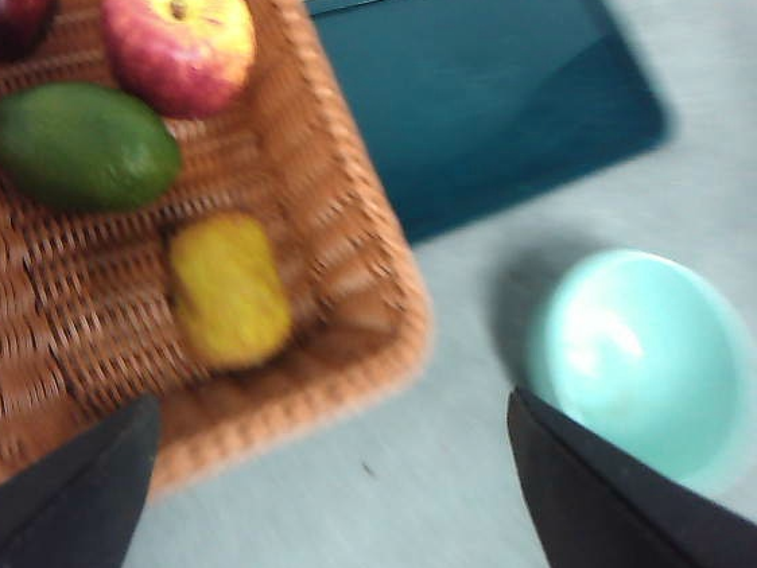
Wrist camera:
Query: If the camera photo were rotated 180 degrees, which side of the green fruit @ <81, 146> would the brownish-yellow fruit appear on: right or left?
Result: left
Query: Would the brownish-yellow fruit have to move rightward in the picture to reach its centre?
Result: yes
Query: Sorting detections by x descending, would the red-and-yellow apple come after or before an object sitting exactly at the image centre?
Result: after
